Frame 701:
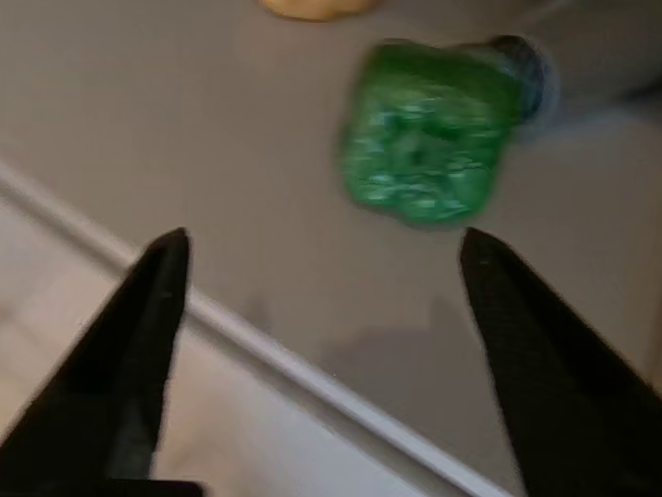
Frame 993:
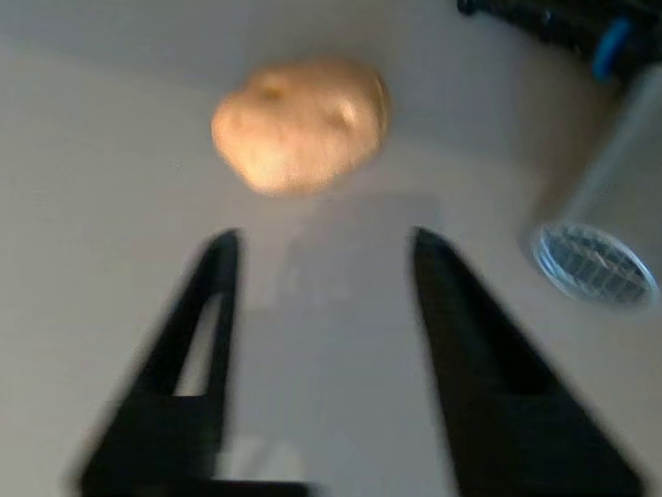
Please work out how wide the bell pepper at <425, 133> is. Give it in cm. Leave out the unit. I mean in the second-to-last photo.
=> 7.0
